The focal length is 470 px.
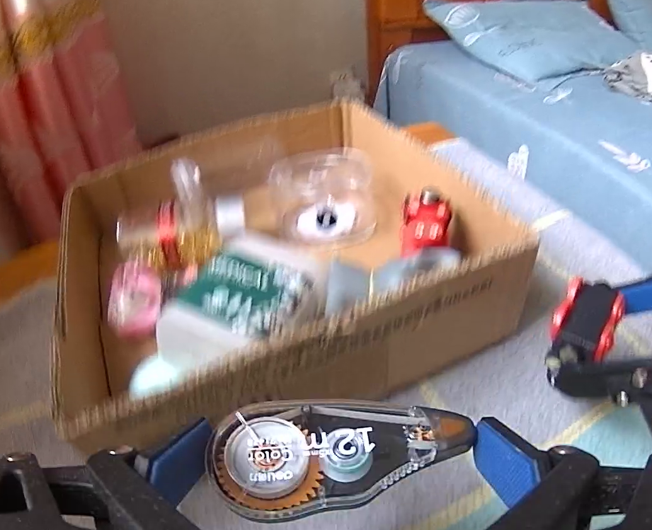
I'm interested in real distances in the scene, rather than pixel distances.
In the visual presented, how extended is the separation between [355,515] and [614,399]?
13.3cm

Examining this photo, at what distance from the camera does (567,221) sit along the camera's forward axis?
1.232 ft

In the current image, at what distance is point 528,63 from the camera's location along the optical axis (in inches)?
38.87

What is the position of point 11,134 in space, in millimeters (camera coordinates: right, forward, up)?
(-416, 505, 183)

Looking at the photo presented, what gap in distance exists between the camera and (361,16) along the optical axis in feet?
4.314

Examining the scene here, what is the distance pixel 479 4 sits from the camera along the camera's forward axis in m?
1.144

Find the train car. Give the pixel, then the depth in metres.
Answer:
(586, 318), 0.192 metres

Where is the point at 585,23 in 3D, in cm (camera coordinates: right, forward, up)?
(79.9, 117.7, 79.0)

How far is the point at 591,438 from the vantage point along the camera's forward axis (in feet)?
0.724

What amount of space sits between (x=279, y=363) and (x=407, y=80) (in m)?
1.112

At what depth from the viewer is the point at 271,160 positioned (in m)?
0.397

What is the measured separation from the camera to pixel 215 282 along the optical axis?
0.761 feet

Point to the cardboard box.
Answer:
(413,331)

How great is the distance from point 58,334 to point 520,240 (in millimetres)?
242

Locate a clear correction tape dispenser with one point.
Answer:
(337, 460)

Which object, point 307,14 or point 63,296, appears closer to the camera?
point 63,296

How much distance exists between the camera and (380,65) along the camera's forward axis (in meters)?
1.259

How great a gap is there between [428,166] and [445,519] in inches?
8.84

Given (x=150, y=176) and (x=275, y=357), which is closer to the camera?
(x=275, y=357)

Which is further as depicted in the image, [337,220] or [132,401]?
[337,220]
